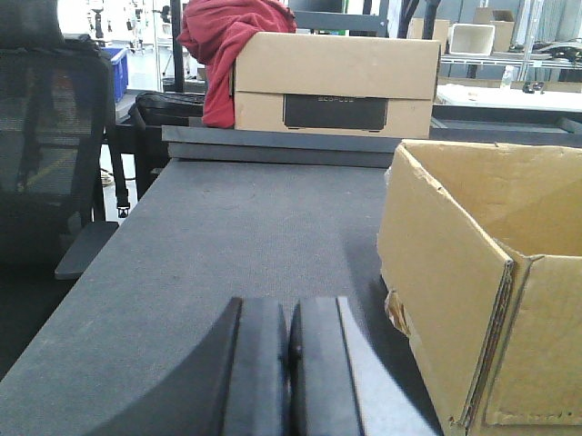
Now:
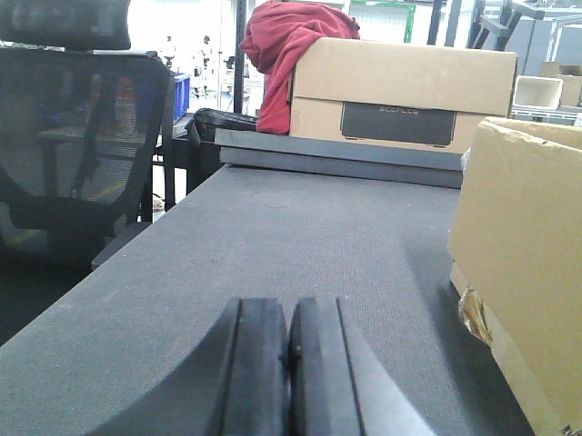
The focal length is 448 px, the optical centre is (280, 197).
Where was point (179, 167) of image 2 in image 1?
[126, 153]
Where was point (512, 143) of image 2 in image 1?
[418, 179]
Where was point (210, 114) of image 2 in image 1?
[152, 98]
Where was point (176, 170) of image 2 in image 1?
[123, 155]
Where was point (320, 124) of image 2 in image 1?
[263, 116]
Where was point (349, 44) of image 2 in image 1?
[286, 39]
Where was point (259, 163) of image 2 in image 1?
[208, 156]
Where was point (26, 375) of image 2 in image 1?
[29, 416]
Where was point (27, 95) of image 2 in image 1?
out of view
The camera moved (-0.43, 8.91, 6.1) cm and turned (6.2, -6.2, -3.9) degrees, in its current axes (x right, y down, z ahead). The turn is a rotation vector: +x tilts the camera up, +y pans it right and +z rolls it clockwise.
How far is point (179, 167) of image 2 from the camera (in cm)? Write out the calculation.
Same point in image 1: (126, 153)
Lens distortion: small
Corrected for the turn = (126, 153) rotated by (-6.2, 6.2, 3.9) degrees = (181, 194)
Disparity in y = 194 - 167 = 27 px
Pixels from centre = 194 - 197 = -3 px
Depth = (focal length * move down - pixels from centre * move ahead) / disparity = (448 * 8.91 - (-3) * 6.1) / 27 = (3991.68 - (-18.3)) / 27 = 4009.98 / 27 = 148.5 cm
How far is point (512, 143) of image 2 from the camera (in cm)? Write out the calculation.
Same point in image 1: (418, 179)
Lens distortion: small
Corrected for the turn = (418, 179) rotated by (-6.2, 6.2, 3.9) degrees = (473, 239)
Disparity in y = 239 - 143 = 96 px
Pixels from centre = 239 - 197 = 42 px
Depth = (focal length * move down - pixels from centre * move ahead) / disparity = (448 * 8.91 - 42 * 6.1) / 96 = (3991.68 - 256.2) / 96 = 3735.48 / 96 = 38.9 cm
